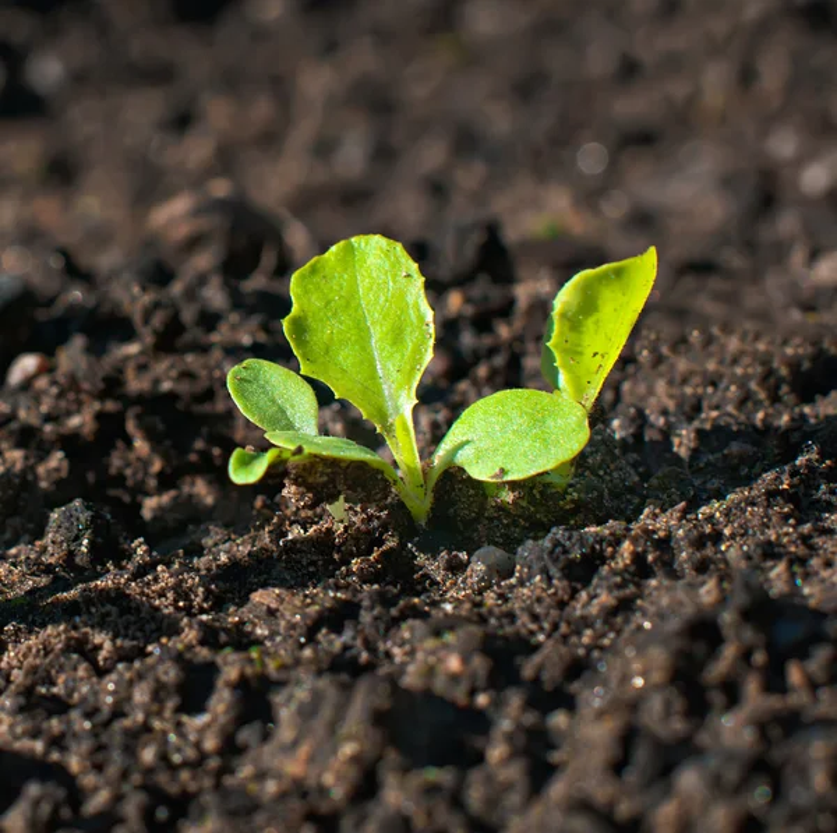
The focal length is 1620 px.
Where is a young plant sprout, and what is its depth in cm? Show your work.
Location: (395, 352)
Edges: (228, 385), (617, 356)
Apparent size = √((617 − 228)² + (385 − 356)²) = 390 px
Real size ≈ 4.6 cm
Depth = focal length × real size ÷ apparent size = 1620 × 4.6 ÷ 390 = 19.1 cm
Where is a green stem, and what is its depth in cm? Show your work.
Location: (409, 466)
Edges: (399, 415), (420, 522)
Apparent size = √((420 − 399)² + (522 − 415)²) = 109 px
Real size ≈ 1.3 cm
Depth = focal length × real size ÷ apparent size = 1620 × 1.3 ÷ 109 = 19.3 cm
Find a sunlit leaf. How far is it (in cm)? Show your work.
Location: (594, 324)
Edges: (558, 387), (652, 247)
Apparent size = √((652 − 558)² + (387 − 247)²) = 169 px
Real size ≈ 2.0 cm
Depth = focal length × real size ÷ apparent size = 1620 × 2.0 ÷ 169 = 19.2 cm
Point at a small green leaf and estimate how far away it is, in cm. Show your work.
Location: (367, 335)
Edges: (339, 243), (412, 486)
Apparent size = √((412 − 339)² + (486 − 243)²) = 254 px
Real size ≈ 3.0 cm
Depth = focal length × real size ÷ apparent size = 1620 × 3.0 ÷ 254 = 19.1 cm
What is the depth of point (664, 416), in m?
0.22
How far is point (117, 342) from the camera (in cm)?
25.0
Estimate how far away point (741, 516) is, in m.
0.19
